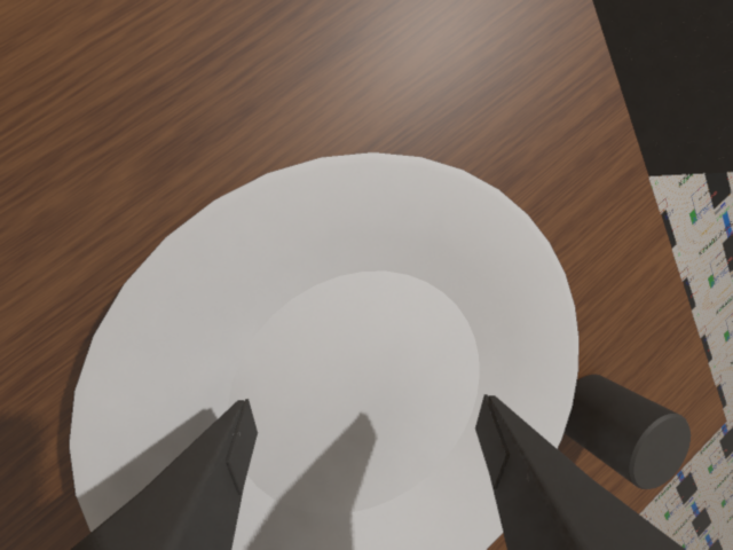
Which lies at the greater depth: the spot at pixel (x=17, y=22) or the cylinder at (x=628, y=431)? cylinder at (x=628, y=431)
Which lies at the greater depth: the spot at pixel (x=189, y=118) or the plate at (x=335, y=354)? plate at (x=335, y=354)
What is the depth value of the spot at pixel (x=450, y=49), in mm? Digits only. 132
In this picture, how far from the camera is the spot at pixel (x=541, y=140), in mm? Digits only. 153
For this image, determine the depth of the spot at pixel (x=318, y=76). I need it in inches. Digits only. 4.7
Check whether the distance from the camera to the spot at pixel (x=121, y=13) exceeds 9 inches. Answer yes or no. No
